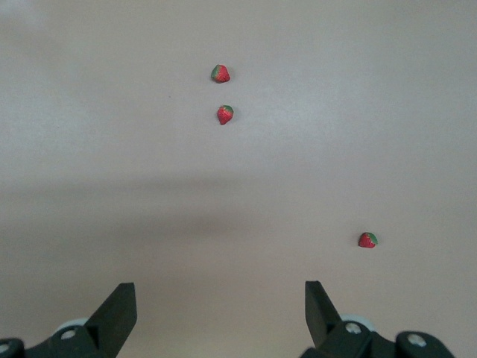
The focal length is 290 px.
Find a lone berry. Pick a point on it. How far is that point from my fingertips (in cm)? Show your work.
Where the fingertips would meet: pixel (221, 285), depth: about 16.4 cm
Lone berry: pixel (367, 239), depth: about 61.5 cm
Ahead = object depth - fingertip depth = 61.5 - 16.4 = 45.1 cm
Right of the fingertips: about 28.4 cm
Down from the fingertips: about 6.8 cm
Total distance = sqrt(ahead^2 + right^2 + down^2) = sqrt(45.1^2 + 28.4^2 + 6.8^2) = 53.7 cm
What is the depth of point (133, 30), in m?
0.578
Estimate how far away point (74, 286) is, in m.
0.661
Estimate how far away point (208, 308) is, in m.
0.663
